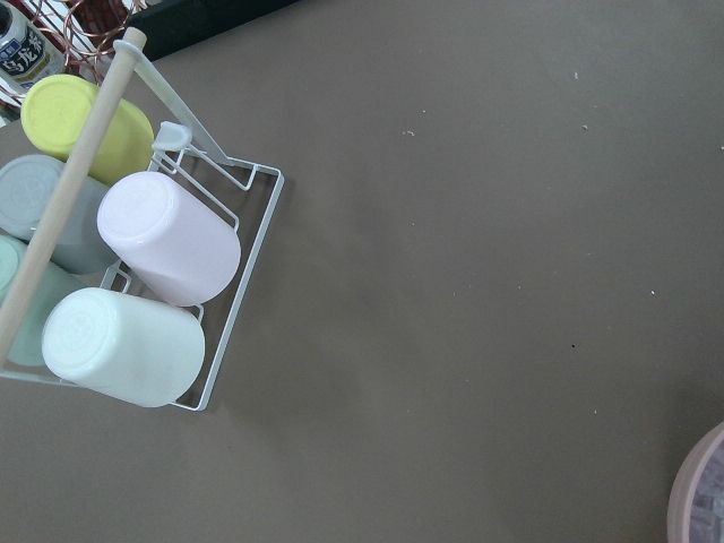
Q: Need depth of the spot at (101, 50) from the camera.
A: 57.1 cm
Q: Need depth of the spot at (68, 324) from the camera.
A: 30.8 cm
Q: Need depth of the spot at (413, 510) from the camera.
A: 41.5 cm
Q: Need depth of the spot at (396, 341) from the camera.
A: 45.4 cm
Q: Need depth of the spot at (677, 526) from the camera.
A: 34.4 cm
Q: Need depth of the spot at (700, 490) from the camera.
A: 34.5 cm
